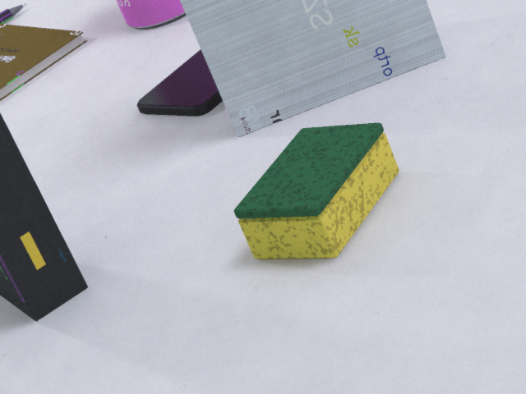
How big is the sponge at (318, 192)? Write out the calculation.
Real size ≈ 10.5 cm
Edge pixels: (264, 259), (377, 122)
Size in the image = √((377 - 264)² + (259 - 122)²) = 178 px
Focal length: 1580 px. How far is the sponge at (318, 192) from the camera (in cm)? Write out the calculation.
Distance = focal length · real size / size in the image = 1580 · 10.5 / 178 = 93.2 cm
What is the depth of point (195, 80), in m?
1.160
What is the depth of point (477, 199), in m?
0.883
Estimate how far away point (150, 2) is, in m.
1.294
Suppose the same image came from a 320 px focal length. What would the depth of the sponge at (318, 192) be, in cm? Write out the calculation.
Distance = focal length · real size / size in the image = 320 · 10.5 / 178 = 18.9 cm
